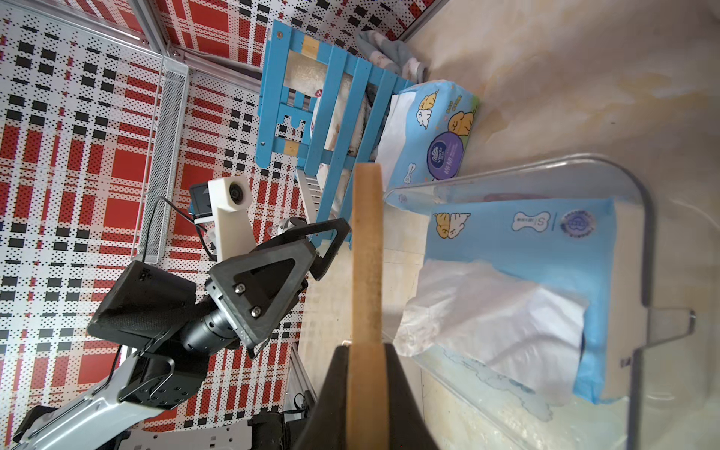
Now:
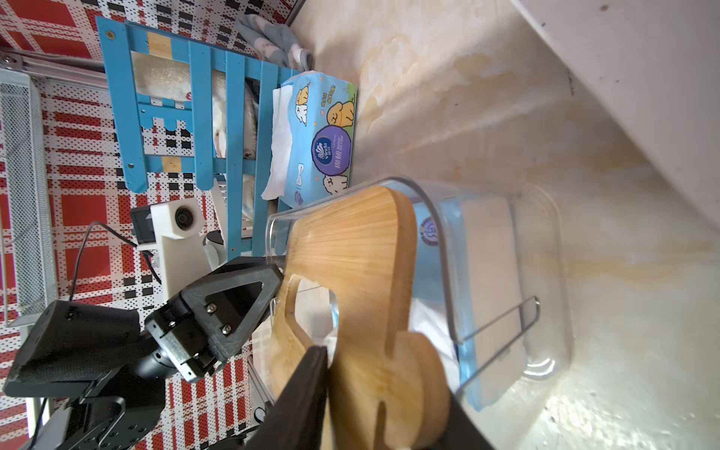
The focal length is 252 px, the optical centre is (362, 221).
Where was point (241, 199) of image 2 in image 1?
[335, 191]
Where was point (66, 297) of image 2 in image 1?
[169, 248]
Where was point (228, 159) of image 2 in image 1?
[335, 153]
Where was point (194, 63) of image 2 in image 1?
[332, 65]
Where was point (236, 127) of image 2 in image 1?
[348, 125]
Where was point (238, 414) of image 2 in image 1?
[274, 396]
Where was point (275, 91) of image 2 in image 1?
[393, 96]
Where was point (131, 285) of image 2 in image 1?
[214, 250]
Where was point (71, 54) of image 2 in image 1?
[216, 54]
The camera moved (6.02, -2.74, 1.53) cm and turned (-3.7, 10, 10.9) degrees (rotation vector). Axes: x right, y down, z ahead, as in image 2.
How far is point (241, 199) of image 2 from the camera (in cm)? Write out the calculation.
Match in image 1: (335, 191)
Lens distortion: small
With the camera's turn undone = (335, 191) rotated by (3.7, -10, -10.9) degrees = (282, 183)
Disparity in x = 282 − 241 = 41 px
Pixels from centre = 282 − 362 = -80 px
Depth = (focal length × move right − pixels from centre × move ahead) / disparity = (252 × 6.02 − (-80) × 1.53) / 41 = (1517.04 − (-122.4)) / 41 = 1639.44 / 41 = 40.0 cm
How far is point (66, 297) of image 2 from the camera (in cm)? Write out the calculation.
Match in image 1: (169, 248)
Lens distortion: small
With the camera's turn undone = (169, 248) rotated by (3.7, -10, -10.9) degrees = (100, 281)
Disparity in x = 100 − 66 = 34 px
Pixels from centre = 100 − 362 = -262 px
Depth = (focal length × move right − pixels from centre × move ahead) / disparity = (252 × 6.02 − (-262) × 1.53) / 34 = (1517.04 − (-400.86)) / 34 = 1917.9 / 34 = 56.4 cm
